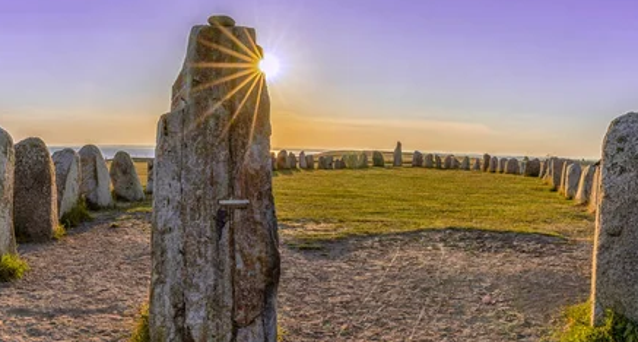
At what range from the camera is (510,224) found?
649 inches

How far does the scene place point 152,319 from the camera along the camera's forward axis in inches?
258

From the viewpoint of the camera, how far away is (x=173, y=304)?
641 centimetres

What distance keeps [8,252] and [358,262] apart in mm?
6580

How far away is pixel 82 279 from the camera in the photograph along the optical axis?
34.6ft

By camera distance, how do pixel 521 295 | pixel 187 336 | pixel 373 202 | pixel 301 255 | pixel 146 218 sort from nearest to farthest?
pixel 187 336 < pixel 521 295 < pixel 301 255 < pixel 146 218 < pixel 373 202

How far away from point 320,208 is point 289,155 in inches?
854

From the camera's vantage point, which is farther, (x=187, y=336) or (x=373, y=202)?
(x=373, y=202)

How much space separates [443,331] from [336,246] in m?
5.33

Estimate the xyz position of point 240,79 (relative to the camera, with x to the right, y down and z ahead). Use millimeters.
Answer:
(-848, -980, 6415)

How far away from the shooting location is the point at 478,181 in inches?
1324

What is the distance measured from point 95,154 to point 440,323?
1293 cm

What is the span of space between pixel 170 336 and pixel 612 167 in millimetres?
5812

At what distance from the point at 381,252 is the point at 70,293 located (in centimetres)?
638

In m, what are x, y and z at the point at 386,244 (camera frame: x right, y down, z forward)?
(1.54, 1.69, 13.70)

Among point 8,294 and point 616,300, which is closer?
point 616,300

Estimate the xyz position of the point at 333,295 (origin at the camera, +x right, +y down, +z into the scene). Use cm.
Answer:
(24, 211, 1007)

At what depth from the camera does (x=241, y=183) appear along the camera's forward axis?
6.30 m

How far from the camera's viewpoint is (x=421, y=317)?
8996 mm

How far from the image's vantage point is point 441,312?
9.22 metres

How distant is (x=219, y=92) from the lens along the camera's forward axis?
635cm

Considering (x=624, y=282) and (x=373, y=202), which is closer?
(x=624, y=282)

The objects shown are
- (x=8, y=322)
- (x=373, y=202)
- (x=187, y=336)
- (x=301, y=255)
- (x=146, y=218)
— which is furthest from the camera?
(x=373, y=202)
